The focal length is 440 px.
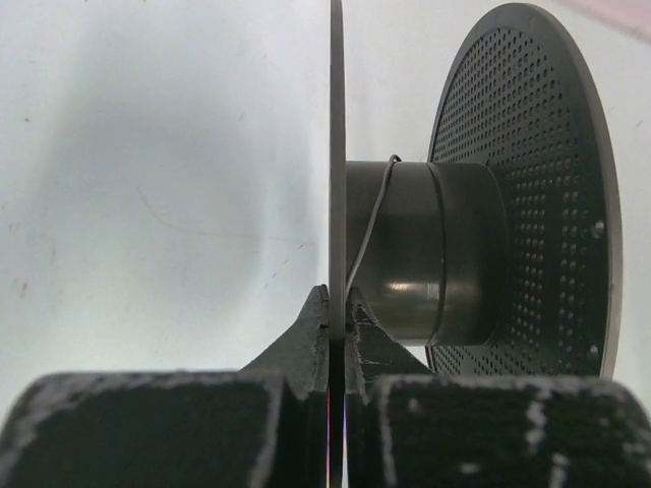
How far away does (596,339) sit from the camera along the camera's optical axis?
10.2 cm

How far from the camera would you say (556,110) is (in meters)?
0.119

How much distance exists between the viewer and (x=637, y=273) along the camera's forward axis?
1.661ft

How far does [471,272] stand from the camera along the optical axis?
0.153 metres

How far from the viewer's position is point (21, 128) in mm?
337

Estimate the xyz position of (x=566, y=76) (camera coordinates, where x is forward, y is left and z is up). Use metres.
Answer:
(0.116, -0.066, 0.046)

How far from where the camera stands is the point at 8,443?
32mm

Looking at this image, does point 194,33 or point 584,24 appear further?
point 584,24

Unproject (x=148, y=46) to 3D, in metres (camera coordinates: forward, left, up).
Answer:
(0.380, 0.152, 0.170)

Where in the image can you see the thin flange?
(338, 153)

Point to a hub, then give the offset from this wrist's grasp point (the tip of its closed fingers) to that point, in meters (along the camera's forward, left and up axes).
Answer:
[429,254], offset (0.008, -0.033, 0.015)

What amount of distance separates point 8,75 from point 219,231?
0.195 meters

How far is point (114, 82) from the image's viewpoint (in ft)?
1.198

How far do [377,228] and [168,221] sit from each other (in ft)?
0.802

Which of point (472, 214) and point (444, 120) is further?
point (444, 120)

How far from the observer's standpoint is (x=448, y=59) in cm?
48.4

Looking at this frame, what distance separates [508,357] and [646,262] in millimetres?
499

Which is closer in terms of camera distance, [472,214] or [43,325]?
[472,214]

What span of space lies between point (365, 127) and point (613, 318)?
1.177 feet
